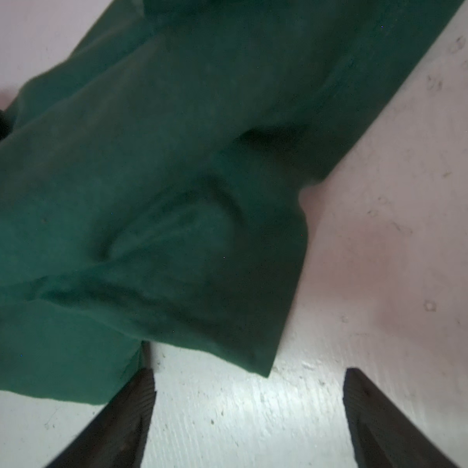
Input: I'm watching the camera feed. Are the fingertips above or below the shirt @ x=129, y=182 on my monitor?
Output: below
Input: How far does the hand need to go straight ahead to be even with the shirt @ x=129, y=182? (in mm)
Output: 38 millimetres
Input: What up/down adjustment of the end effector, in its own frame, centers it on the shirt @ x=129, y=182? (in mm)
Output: up: 58 millimetres
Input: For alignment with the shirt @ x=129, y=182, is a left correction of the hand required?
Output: yes
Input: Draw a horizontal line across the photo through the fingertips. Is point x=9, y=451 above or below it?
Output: below
